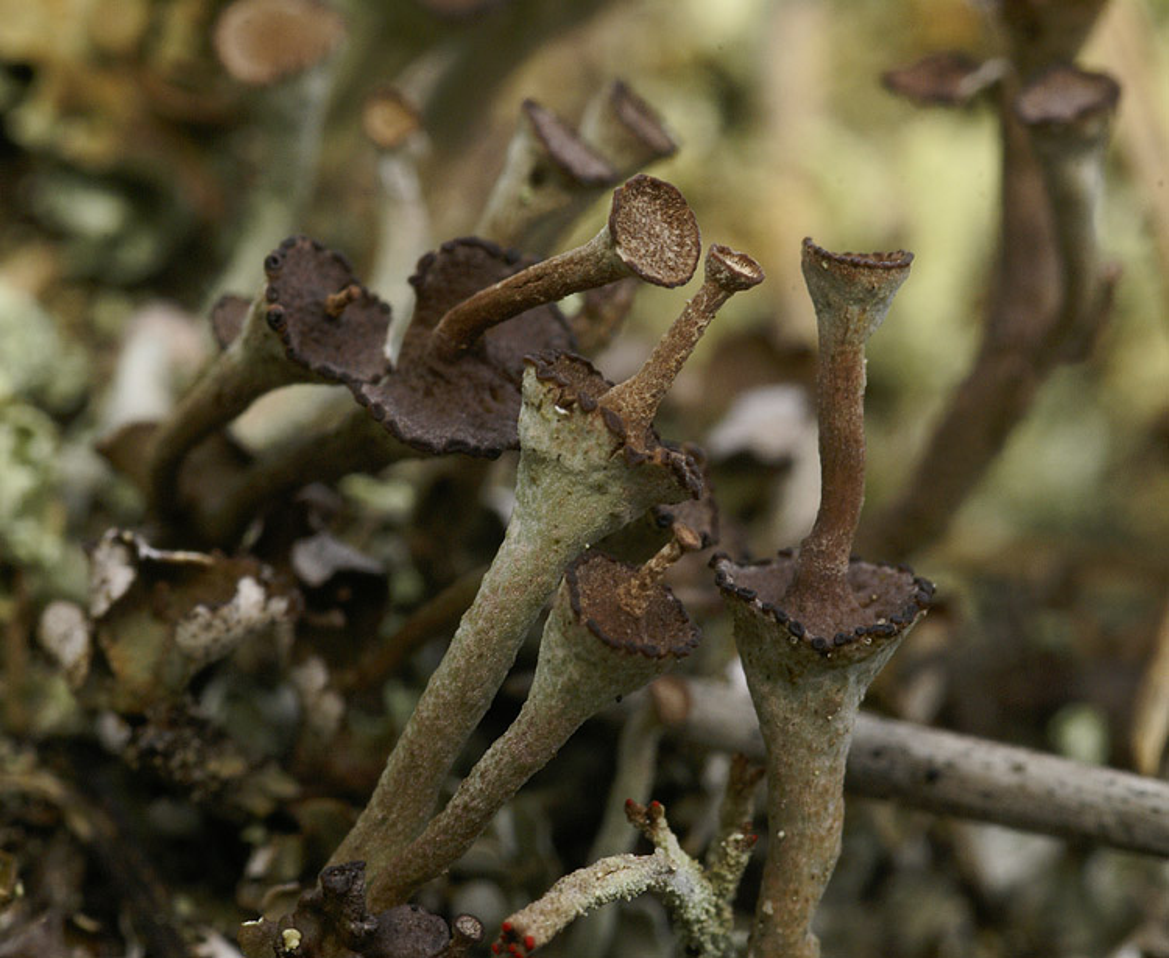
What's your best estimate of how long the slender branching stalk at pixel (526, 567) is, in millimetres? 16 millimetres
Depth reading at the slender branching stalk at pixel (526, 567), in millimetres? 41 millimetres
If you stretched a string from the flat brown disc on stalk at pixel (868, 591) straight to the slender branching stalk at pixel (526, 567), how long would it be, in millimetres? 9 millimetres
